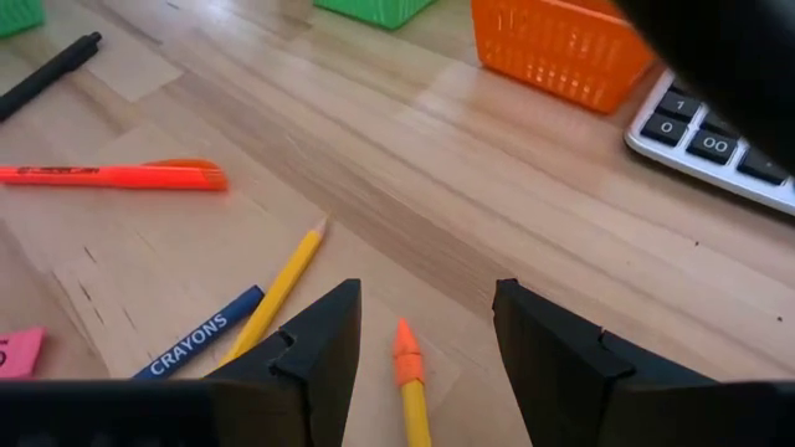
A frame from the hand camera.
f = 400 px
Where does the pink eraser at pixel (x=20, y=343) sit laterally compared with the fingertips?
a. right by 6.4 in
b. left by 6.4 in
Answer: b. left by 6.4 in
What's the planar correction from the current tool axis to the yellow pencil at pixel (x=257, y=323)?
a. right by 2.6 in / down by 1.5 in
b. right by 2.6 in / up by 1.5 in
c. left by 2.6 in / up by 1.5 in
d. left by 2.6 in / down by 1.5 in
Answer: d. left by 2.6 in / down by 1.5 in
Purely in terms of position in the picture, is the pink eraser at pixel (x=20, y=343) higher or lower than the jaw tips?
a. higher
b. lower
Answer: b. lower
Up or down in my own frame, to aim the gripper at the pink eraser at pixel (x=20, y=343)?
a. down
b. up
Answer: a. down
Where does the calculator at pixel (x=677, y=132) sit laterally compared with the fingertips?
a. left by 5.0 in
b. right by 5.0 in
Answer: b. right by 5.0 in
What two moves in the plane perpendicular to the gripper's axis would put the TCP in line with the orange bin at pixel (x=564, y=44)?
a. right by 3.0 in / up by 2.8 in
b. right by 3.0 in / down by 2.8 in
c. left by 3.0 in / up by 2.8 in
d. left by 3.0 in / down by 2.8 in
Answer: a. right by 3.0 in / up by 2.8 in
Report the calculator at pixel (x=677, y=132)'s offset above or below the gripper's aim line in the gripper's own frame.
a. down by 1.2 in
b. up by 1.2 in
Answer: b. up by 1.2 in
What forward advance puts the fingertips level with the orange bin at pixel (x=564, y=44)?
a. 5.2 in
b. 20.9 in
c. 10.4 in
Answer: a. 5.2 in
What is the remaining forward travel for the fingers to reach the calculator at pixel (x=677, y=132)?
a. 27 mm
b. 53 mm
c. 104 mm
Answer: c. 104 mm
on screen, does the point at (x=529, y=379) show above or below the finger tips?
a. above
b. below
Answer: b. below
